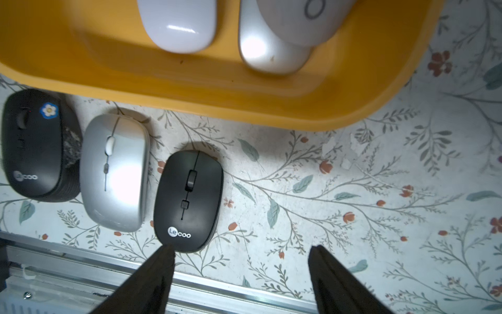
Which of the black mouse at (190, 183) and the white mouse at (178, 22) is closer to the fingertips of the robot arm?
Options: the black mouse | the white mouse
the black mouse
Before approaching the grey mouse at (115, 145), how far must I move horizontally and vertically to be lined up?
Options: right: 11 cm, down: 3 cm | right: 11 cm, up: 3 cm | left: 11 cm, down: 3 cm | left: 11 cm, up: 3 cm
left: 11 cm, up: 3 cm
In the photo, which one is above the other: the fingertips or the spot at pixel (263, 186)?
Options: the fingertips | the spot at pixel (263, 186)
the spot at pixel (263, 186)
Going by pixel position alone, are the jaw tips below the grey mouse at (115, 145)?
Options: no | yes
yes
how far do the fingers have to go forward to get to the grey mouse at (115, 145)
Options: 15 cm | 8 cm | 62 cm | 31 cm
8 cm
